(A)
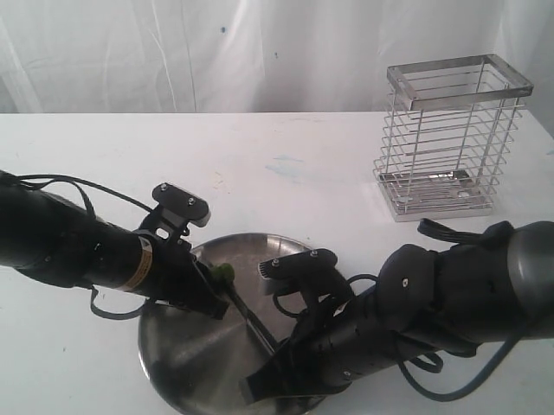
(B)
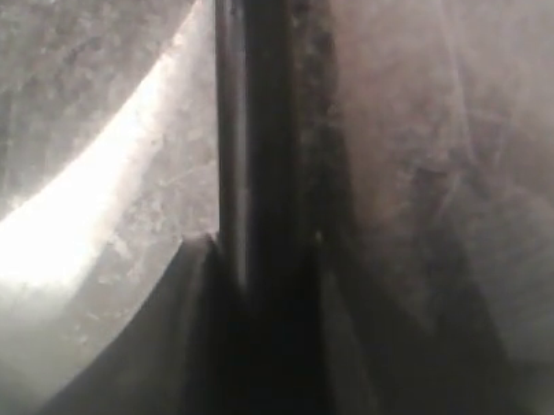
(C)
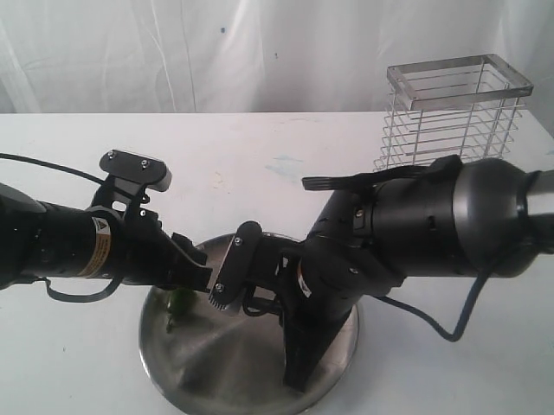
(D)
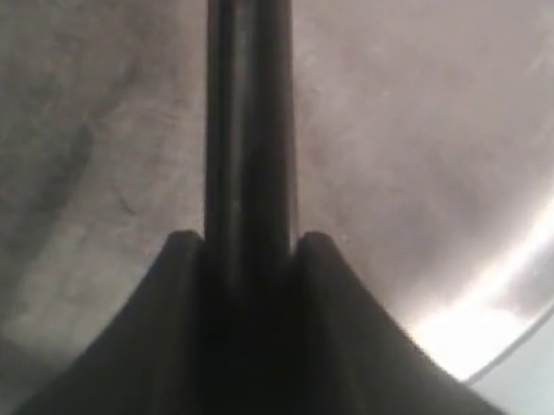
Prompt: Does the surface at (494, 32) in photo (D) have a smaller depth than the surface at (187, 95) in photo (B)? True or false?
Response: false

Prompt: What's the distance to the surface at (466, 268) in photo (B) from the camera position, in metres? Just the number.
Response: 0.115

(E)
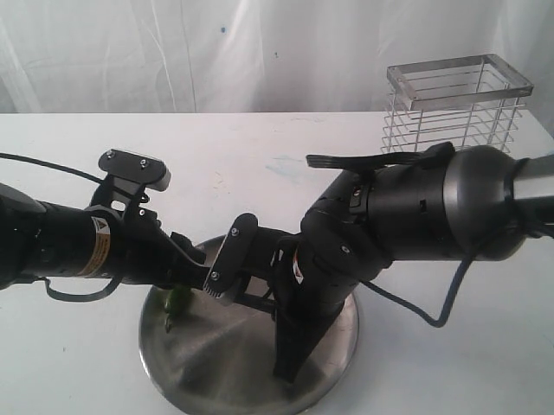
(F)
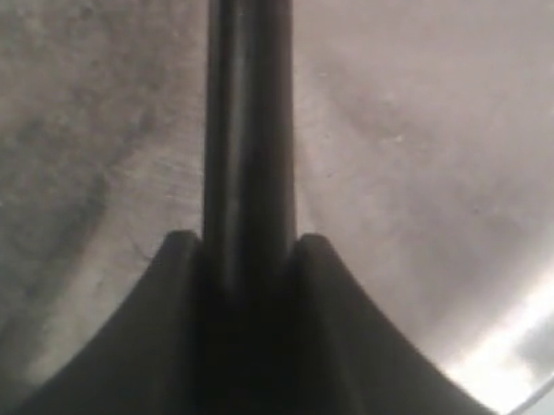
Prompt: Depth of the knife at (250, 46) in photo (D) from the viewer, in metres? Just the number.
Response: 0.109

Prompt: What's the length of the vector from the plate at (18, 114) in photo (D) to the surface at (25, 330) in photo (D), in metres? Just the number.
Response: 0.047

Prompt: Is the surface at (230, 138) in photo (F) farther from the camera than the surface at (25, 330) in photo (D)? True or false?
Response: false

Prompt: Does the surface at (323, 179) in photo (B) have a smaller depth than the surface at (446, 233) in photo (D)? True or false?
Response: true

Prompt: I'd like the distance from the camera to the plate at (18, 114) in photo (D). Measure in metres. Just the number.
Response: 0.139

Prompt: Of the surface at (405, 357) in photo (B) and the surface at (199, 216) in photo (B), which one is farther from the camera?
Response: surface at (199, 216) in photo (B)

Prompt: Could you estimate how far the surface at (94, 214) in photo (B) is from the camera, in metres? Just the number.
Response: 0.127

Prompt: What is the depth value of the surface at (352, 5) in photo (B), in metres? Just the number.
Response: 0.114

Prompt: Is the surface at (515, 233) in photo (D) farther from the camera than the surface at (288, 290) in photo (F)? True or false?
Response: true

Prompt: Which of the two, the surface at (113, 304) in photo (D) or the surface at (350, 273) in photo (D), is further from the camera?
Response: surface at (113, 304) in photo (D)

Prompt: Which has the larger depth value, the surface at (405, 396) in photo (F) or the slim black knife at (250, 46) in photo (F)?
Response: slim black knife at (250, 46) in photo (F)

